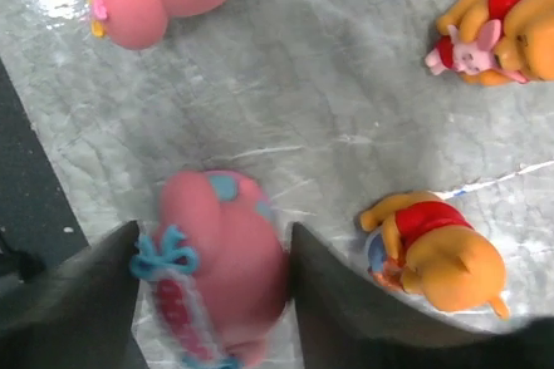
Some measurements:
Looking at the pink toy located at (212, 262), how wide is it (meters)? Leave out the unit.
0.036
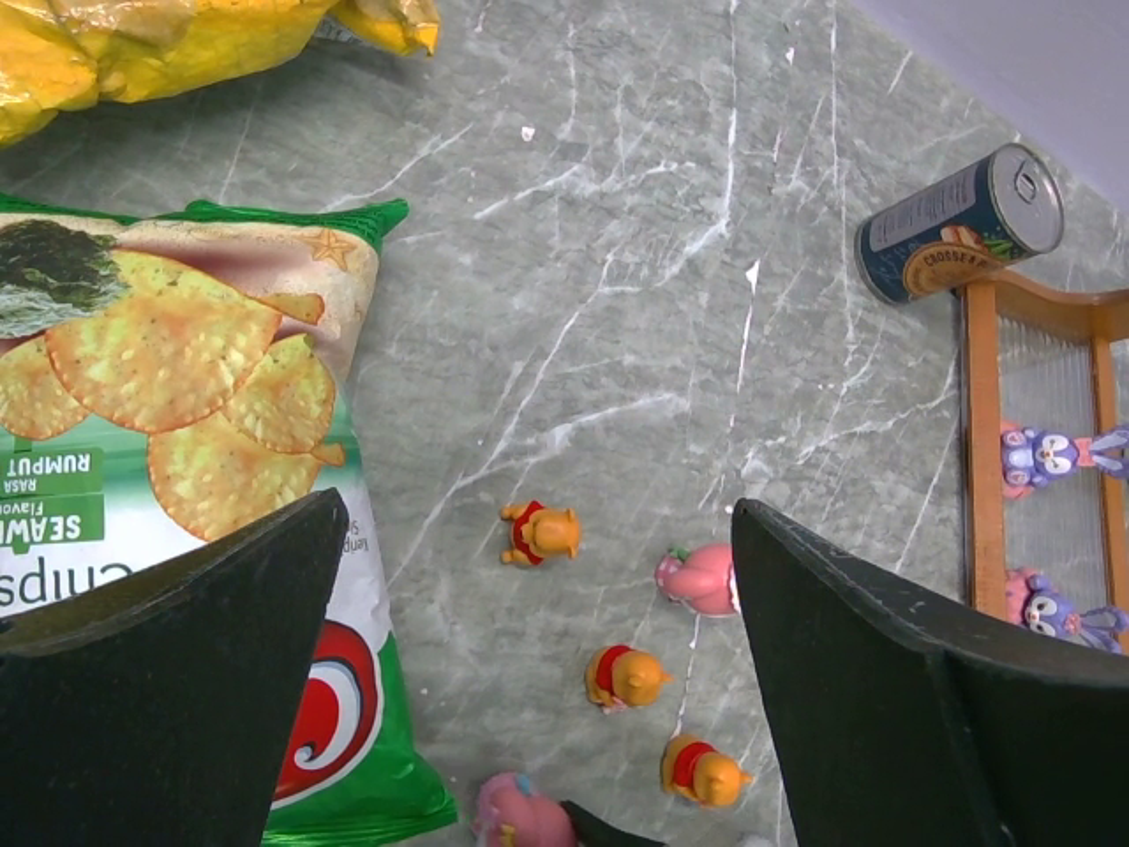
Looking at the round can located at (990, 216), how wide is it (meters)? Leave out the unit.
0.067
